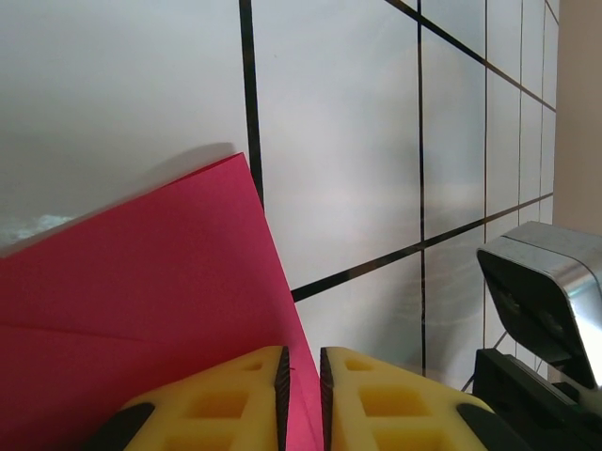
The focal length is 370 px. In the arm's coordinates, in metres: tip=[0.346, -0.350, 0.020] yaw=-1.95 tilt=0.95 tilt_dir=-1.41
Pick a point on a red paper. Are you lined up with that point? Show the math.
Red paper: at (164, 287)
Going straight down, the gripper lands at: (283, 356)
Gap right in the picture ≈ -0.033 m
Gap up in the picture ≈ 0.023 m
Picture right, in the arm's axes = (cos(yaw), sin(yaw)) = (cos(-1.95), sin(-1.95)) = (-0.370, -0.929)
Picture up, in the arm's axes = (-sin(yaw), cos(yaw)) = (0.929, -0.370)
Move = gap right × picture right + gap up × picture up = -0.033 × (-0.370, -0.929) + 0.023 × (0.929, -0.370) = (0.034, 0.022) m
Target = tip + move = (0.346, -0.350) + (0.034, 0.022) = (0.380, -0.328) m
Distance to move = √(0.034² + 0.022²) = 0.040 m
Lined up (within 0.02 m)? 0.040 ≥ 0.02, so no
